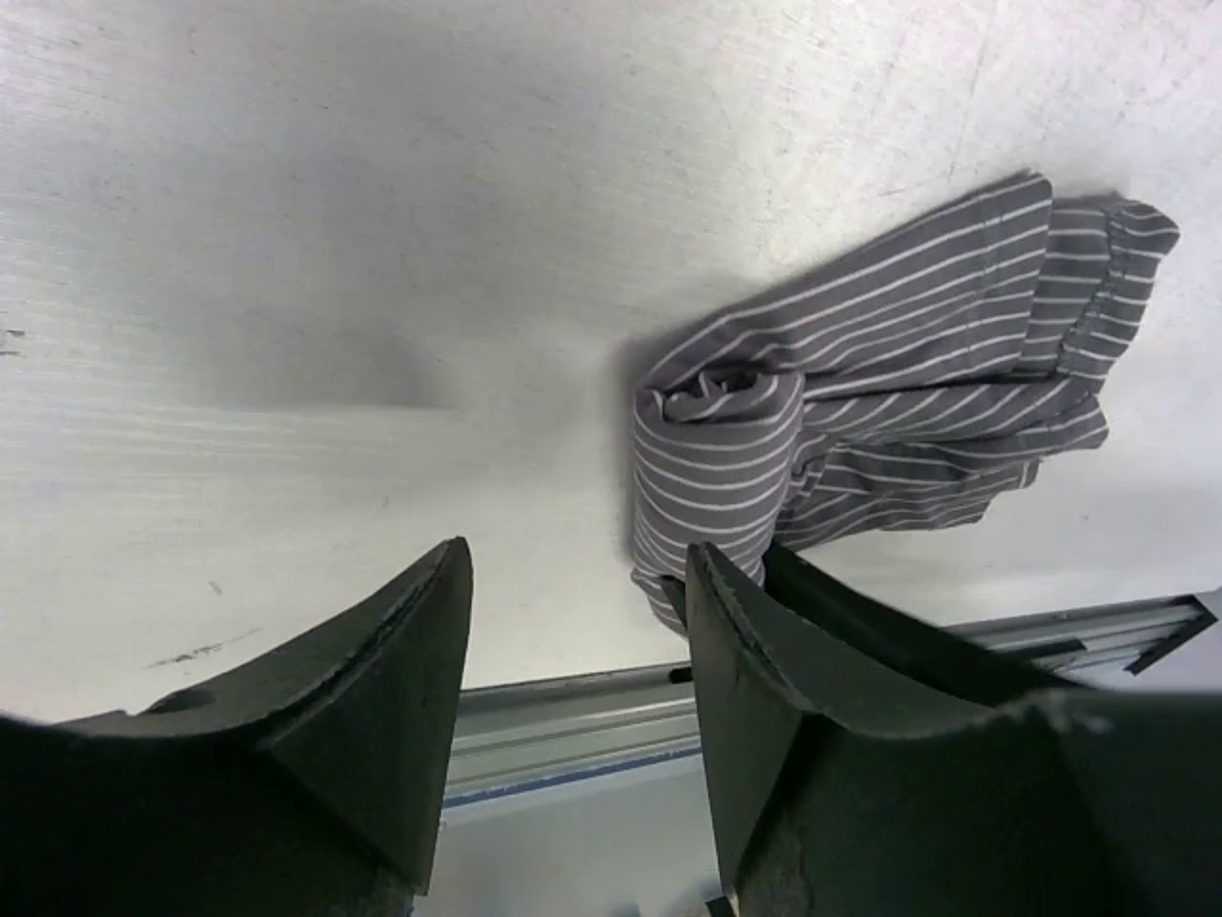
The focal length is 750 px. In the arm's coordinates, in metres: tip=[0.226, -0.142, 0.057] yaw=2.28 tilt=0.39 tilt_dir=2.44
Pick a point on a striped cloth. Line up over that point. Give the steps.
Striped cloth: at (898, 390)
Where the gripper would land: (514, 403)
Error right in the picture ≈ 0.113 m
Error up in the picture ≈ -0.026 m
Picture right, in the arm's axes = (cos(yaw), sin(yaw)) = (cos(2.28), sin(2.28)) = (-0.651, 0.759)
Picture up, in the arm's axes = (-sin(yaw), cos(yaw)) = (-0.759, -0.651)
Move = error right * picture right + error up * picture up = 0.113 * (-0.651, 0.759) + (-0.026) * (-0.759, -0.651) = (-0.054, 0.103) m
Goal = tip + move = (0.226, -0.142) + (-0.054, 0.103) = (0.172, -0.039) m
Length of the move = sqrt((-0.054)^2 + 0.103^2) = 0.116 m
Already lined up (within 0.02 m)? 0.116 >= 0.02, so no
